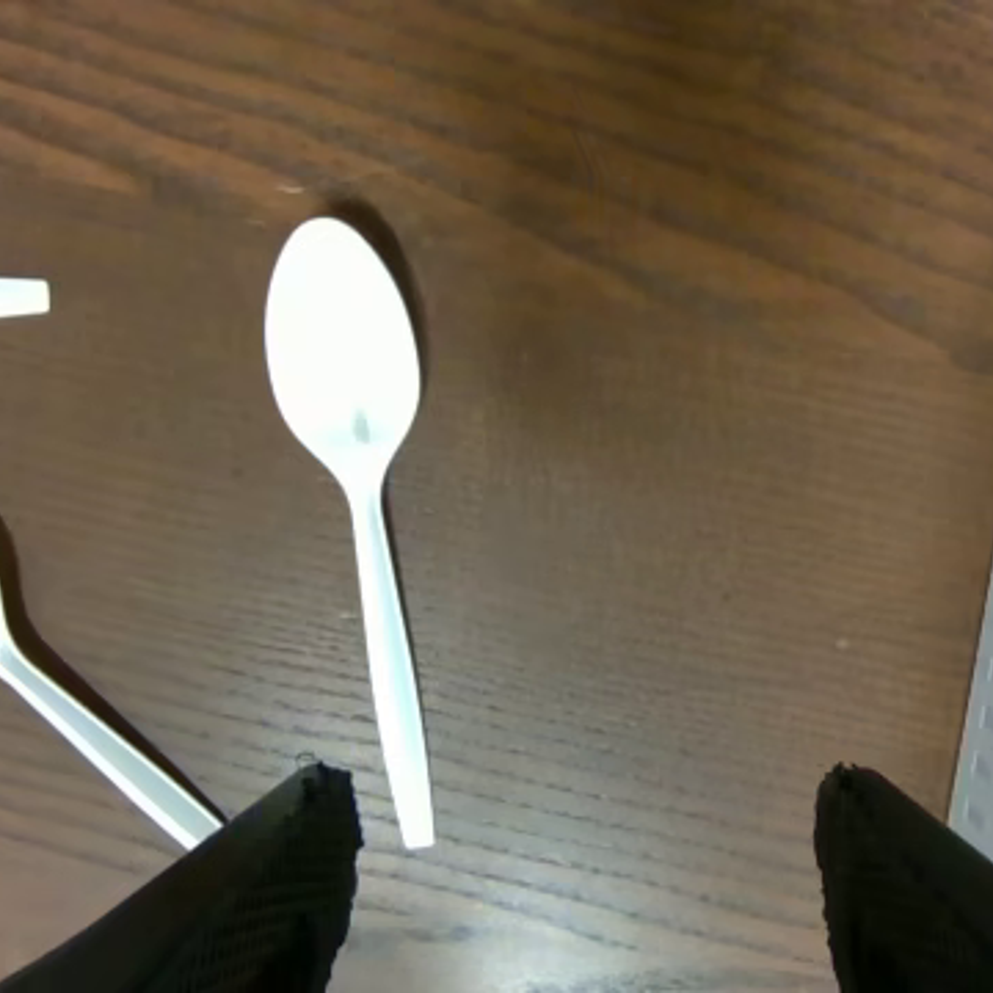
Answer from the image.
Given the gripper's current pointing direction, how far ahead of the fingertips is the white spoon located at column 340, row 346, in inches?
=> 6.0 in
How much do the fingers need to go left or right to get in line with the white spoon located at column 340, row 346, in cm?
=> left by 6.1 cm
